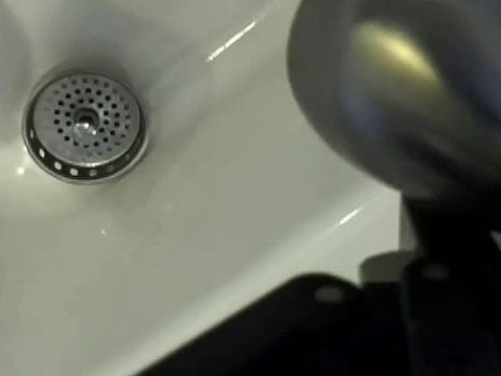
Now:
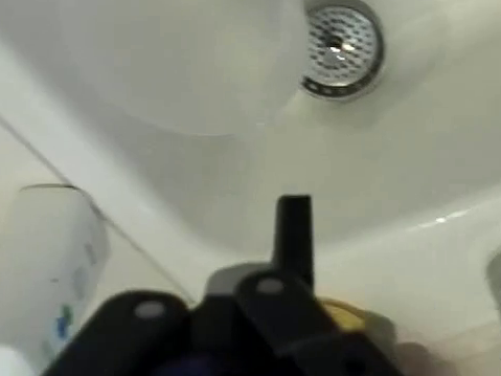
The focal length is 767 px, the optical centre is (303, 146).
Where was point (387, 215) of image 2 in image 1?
[172, 310]
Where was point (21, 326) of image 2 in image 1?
out of view
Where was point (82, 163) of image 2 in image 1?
out of view
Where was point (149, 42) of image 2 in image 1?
out of view
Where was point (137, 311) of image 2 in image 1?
on the gripper
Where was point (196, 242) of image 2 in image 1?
out of view
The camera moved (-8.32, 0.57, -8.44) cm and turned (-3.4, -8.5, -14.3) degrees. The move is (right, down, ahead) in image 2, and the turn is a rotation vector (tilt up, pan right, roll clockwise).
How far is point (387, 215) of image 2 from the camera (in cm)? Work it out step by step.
Same point in image 1: (172, 310)
Lens distortion: small
Corrected for the turn = (172, 310) rotated by (3.4, 8.5, 14.3) degrees = (257, 239)
Disparity in x = 257 - 387 = -130 px
Pixels from centre = 257 - 303 = -46 px
Depth = (focal length · move right - pixels from centre · move ahead) / disparity = (767 · (-8.32) - (-46) · (-8.44)) / (-130) = (-6381.44 - 388.24) / (-130) = -6769.68 / (-130) = 52.1 cm
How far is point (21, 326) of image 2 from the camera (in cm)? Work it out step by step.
Same point in image 1: out of view, so can't triangulate
Depth ≈ 41.2 cm
